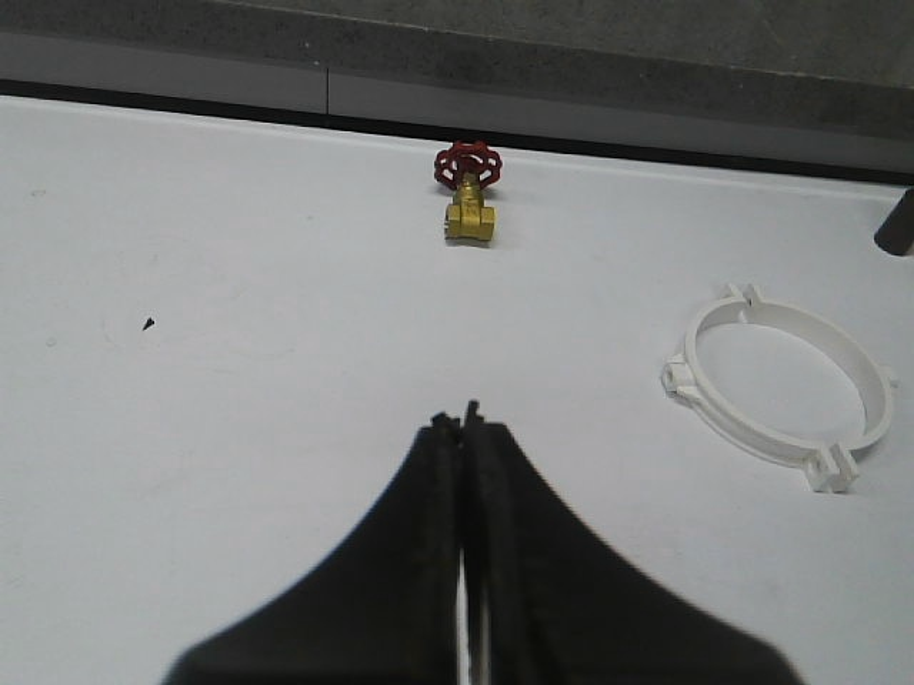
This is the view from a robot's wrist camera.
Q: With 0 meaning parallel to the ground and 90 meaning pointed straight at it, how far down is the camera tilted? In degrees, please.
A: Around 48°.
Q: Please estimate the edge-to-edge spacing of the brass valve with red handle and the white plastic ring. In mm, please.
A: Around 148 millimeters.
